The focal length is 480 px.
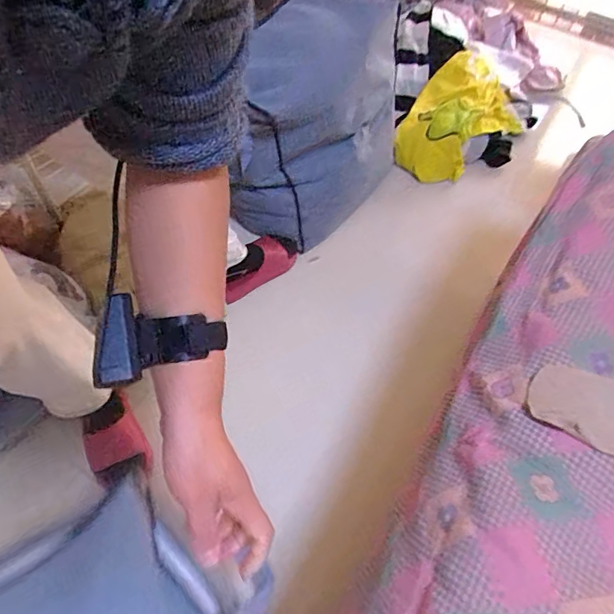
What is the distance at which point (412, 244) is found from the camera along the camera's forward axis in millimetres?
1530

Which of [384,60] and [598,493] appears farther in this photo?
[384,60]

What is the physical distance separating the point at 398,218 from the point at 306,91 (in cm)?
62.9

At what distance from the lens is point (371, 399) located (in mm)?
1487

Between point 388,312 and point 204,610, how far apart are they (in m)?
1.174

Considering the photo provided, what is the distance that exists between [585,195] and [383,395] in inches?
36.20

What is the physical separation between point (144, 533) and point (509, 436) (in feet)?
1.252

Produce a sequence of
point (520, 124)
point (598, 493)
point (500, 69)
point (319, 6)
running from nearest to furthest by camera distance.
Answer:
point (598, 493) → point (319, 6) → point (520, 124) → point (500, 69)

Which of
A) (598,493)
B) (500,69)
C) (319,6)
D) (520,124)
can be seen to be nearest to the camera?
(598,493)

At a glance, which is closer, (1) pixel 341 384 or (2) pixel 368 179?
(2) pixel 368 179

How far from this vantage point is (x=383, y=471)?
4.561ft

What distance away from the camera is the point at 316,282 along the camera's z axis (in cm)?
161.4

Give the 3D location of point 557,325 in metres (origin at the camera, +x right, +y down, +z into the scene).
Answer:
(0.289, 0.021, 0.564)

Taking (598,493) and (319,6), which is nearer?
(598,493)

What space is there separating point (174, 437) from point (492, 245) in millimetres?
1209

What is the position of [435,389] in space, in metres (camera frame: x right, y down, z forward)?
(0.371, 0.239, 1.415)

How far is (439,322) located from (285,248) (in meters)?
0.570

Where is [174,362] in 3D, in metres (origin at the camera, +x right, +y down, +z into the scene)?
(-0.100, 0.042, 0.367)

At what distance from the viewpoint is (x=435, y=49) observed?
1.444 meters

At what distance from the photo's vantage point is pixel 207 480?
35.7cm

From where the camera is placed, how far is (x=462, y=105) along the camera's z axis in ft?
4.424

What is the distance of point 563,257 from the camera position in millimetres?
623

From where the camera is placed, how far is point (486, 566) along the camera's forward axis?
1.376 ft
